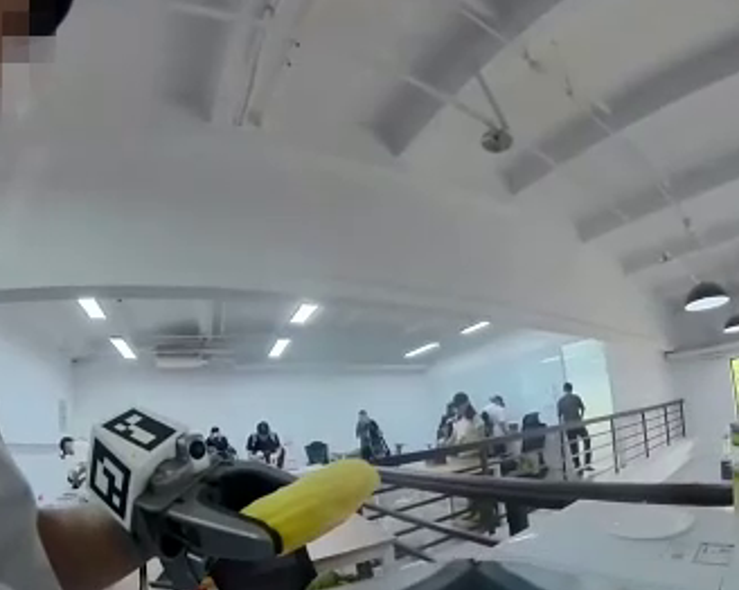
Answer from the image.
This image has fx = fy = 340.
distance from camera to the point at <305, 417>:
594cm
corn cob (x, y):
<309, 501>
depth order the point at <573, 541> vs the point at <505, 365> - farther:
The point at <505, 365>
